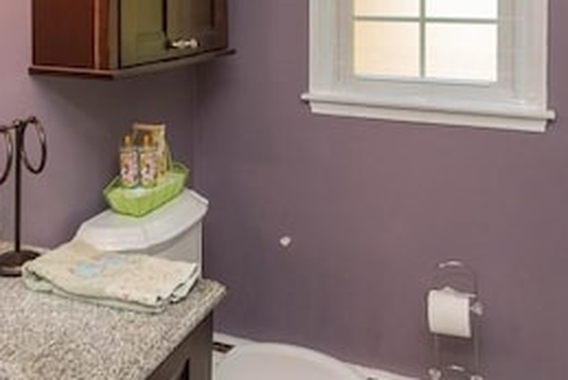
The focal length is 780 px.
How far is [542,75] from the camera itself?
7.72 ft

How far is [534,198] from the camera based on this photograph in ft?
7.96

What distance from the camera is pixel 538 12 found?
91.4 inches

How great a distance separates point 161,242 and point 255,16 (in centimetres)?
95

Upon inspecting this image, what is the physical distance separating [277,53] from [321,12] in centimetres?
20

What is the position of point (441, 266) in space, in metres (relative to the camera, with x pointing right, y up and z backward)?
(0.48, -0.24, -2.55)

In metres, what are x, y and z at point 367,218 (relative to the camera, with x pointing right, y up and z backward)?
(0.26, -0.09, -2.60)

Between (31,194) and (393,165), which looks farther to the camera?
(393,165)

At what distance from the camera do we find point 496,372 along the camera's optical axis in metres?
2.56

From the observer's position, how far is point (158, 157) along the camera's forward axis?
7.03ft

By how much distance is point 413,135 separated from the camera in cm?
251

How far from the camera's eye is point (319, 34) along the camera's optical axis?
254 cm

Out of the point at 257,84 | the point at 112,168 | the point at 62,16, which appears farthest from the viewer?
the point at 257,84

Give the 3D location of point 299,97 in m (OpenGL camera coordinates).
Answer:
(0.05, 0.31, -2.61)

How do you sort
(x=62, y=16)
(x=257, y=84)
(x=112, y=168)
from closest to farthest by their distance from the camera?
(x=62, y=16) → (x=112, y=168) → (x=257, y=84)

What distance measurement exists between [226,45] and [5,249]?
1153 millimetres

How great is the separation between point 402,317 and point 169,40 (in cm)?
119

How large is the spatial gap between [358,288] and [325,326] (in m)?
0.18

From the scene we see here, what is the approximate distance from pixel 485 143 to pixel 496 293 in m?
0.46

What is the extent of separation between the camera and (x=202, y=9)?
2279 millimetres

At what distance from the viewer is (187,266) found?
151 cm

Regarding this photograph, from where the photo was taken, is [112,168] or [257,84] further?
[257,84]
